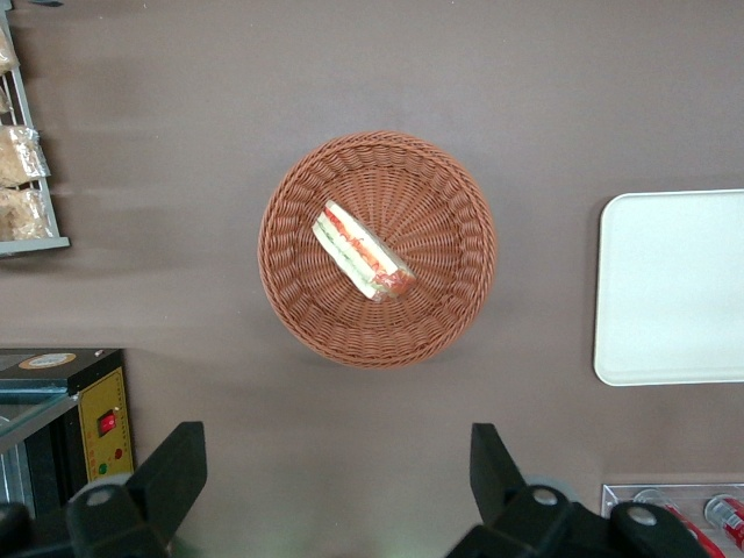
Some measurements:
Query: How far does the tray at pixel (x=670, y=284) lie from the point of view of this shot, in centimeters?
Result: 60.7
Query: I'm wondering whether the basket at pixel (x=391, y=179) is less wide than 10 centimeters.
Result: Nope.
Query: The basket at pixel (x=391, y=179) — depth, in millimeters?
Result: 578
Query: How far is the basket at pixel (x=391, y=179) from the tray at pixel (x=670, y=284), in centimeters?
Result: 40.3
